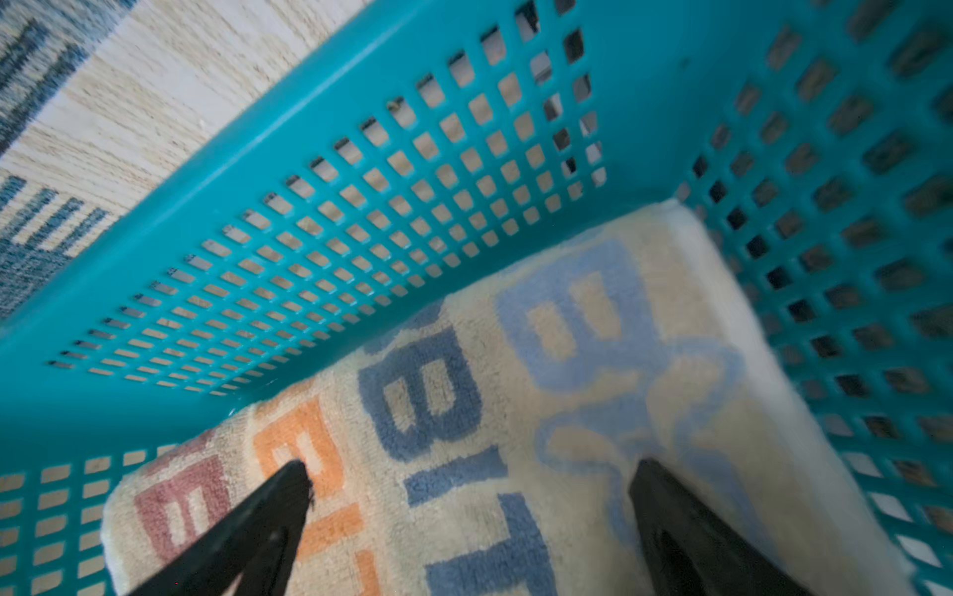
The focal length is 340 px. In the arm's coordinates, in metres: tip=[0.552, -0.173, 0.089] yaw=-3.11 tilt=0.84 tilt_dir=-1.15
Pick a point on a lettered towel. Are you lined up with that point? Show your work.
Lettered towel: pixel (471, 437)
Going straight down, the gripper lands at: (488, 473)
Gap right in the image ≈ -0.006 m
Gap up in the image ≈ 0.010 m
Image right, in the arm's axes = (cos(yaw), sin(yaw)) = (cos(-3.11), sin(-3.11)) = (-1.000, -0.032)
Image up, in the arm's axes = (-sin(yaw), cos(yaw)) = (0.032, -1.000)
Move = gap right × image right + gap up × image up = -0.006 × (-1.000, -0.032) + 0.010 × (0.032, -1.000) = (0.006, -0.010) m
New position = tip + move = (0.552, -0.173) + (0.006, -0.010) = (0.558, -0.183) m
Distance to move = √(0.006² + (-0.010)²) = 0.012 m
Lined up (within 0.02 m)? 0.012 < 0.02, so yes
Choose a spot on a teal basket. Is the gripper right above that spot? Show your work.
Teal basket: pixel (471, 129)
Going straight down, the gripper lands at: (488, 473)
Gap right in the image ≈ 0.007 m (measured parallel to the ground, though from here the point appears left of the landing spot)
Gap up in the image ≈ 0.103 m
Image right, in the arm's axes = (cos(yaw), sin(yaw)) = (cos(-3.11), sin(-3.11)) = (-1.000, -0.032)
Image up, in the arm's axes = (-sin(yaw), cos(yaw)) = (0.032, -1.000)
Move = gap right × image right + gap up × image up = 0.007 × (-1.000, -0.032) + 0.103 × (0.032, -1.000) = (-0.004, -0.103) m
New position = tip + move = (0.552, -0.173) + (-0.004, -0.103) = (0.548, -0.276) m
Distance to move = √((-0.004)² + (-0.103)²) = 0.103 m
Lined up (within 0.02 m)? 0.103 ≥ 0.02, so no
